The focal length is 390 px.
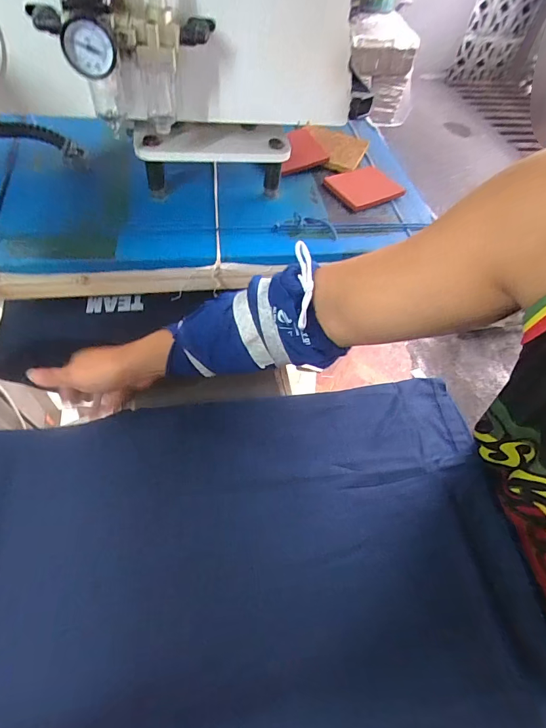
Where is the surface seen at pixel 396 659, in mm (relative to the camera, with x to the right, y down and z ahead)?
(109, 263, 345)

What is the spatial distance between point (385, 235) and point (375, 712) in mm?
500

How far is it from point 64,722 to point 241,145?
58.1cm

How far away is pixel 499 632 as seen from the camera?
0.379 m

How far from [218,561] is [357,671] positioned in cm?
15.2

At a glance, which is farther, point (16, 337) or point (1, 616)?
point (16, 337)

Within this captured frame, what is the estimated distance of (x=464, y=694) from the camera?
1.104 feet

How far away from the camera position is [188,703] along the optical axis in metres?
0.313

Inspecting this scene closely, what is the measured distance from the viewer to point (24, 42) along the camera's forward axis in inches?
13.77

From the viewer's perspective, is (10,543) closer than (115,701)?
No

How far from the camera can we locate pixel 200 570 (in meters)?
0.365

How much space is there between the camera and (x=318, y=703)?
12.67 inches

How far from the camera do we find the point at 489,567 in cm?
42.1

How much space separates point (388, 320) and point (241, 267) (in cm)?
21.1

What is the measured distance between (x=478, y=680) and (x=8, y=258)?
619mm

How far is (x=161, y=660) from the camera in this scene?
0.326 meters

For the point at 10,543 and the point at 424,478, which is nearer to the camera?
the point at 10,543

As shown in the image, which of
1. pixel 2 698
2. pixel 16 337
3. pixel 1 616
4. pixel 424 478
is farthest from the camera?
pixel 16 337

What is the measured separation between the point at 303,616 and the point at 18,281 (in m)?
0.453

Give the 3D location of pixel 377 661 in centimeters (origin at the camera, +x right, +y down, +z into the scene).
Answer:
(9.2, 26.3, 34.3)

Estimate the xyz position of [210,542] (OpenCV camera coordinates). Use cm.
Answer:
(-6.1, 17.4, 38.0)

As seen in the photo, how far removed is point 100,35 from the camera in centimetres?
30.5

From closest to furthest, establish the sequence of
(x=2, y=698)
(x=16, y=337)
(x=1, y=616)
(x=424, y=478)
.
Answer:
(x=2, y=698) < (x=1, y=616) < (x=424, y=478) < (x=16, y=337)
